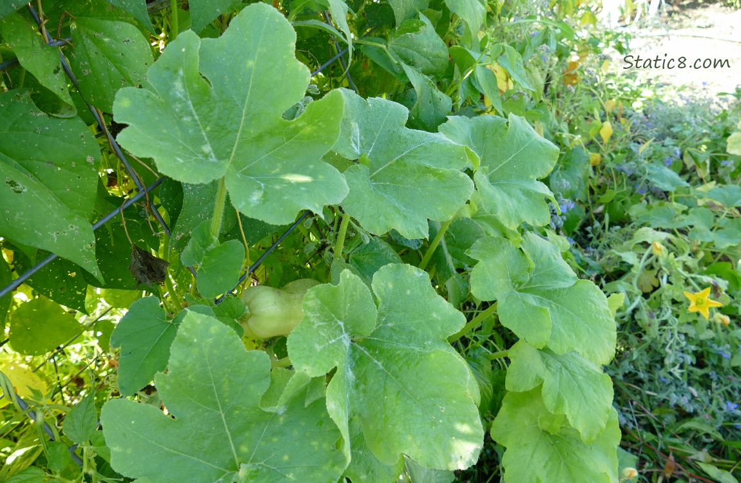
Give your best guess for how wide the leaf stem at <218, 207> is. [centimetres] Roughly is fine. Approx. 1 centimetre.
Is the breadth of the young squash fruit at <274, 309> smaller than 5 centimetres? No.
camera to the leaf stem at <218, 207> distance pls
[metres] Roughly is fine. Approx. 0.68 metres.
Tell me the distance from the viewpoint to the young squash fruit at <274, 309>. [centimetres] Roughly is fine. Approx. 84 centimetres.
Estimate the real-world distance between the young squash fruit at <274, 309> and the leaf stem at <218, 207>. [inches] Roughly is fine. Approx. 8 inches.
